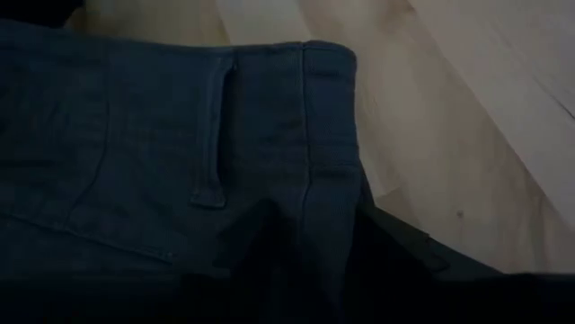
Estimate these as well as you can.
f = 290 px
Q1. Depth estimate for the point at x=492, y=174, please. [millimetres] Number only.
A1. 113

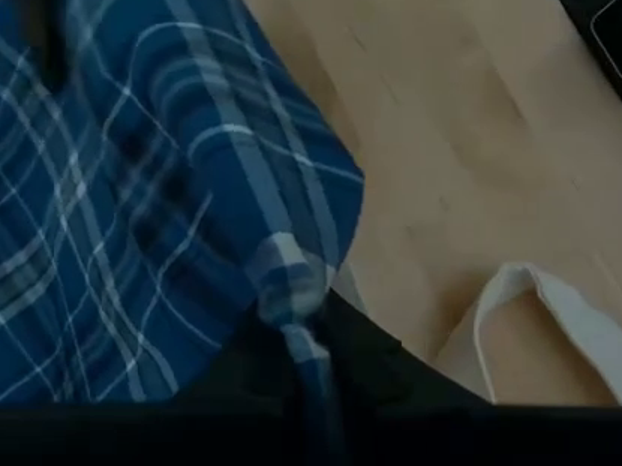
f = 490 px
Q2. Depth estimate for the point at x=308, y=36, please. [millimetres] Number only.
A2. 290

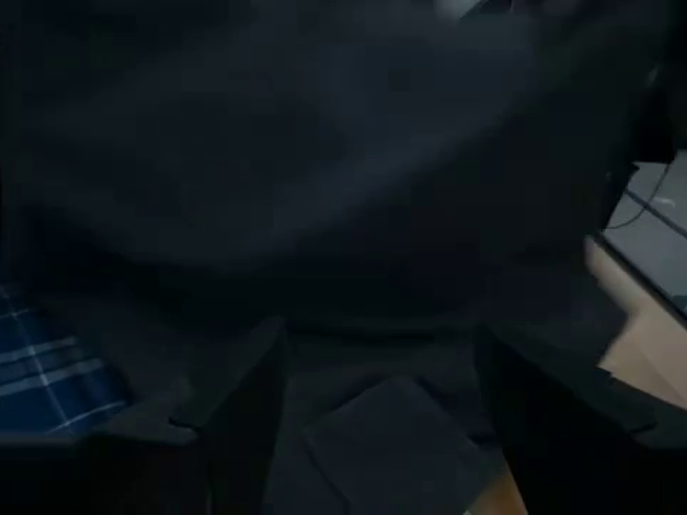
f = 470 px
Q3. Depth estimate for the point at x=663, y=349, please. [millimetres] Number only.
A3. 332

